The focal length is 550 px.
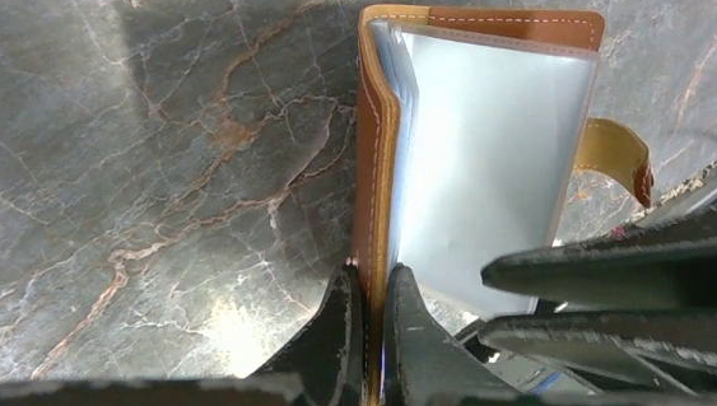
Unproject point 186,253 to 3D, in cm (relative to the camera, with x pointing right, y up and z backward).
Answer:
(-5.1, -1.5, -16.6)

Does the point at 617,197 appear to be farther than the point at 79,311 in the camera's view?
Yes

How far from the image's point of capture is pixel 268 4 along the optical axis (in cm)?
15.2

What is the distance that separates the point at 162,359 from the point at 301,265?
5.3cm

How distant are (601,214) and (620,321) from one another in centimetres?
20.1

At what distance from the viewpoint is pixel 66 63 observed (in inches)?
5.10

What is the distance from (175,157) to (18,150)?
0.036m

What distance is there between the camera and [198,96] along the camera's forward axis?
0.150 m

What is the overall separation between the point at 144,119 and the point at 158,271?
4.5 centimetres

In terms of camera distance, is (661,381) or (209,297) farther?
(209,297)

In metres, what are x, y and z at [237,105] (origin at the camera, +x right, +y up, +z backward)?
(-0.034, 0.028, -0.158)

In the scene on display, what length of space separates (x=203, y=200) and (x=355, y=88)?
60 millimetres

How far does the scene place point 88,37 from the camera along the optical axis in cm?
13.0

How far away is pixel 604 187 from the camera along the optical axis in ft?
1.006

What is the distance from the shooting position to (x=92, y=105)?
13.6 cm

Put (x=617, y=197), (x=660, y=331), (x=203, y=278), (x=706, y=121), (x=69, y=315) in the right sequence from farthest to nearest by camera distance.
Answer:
(x=706, y=121) > (x=617, y=197) > (x=203, y=278) > (x=69, y=315) > (x=660, y=331)

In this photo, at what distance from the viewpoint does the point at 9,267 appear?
0.138m

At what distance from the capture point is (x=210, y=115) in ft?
0.507

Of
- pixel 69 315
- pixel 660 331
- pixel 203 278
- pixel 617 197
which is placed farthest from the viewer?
pixel 617 197

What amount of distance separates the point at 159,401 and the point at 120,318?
5.56 inches

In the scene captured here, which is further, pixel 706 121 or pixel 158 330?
pixel 706 121

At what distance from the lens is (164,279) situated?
16.4 cm

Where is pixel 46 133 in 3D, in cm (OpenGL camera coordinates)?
(-7.3, 1.6, -13.2)
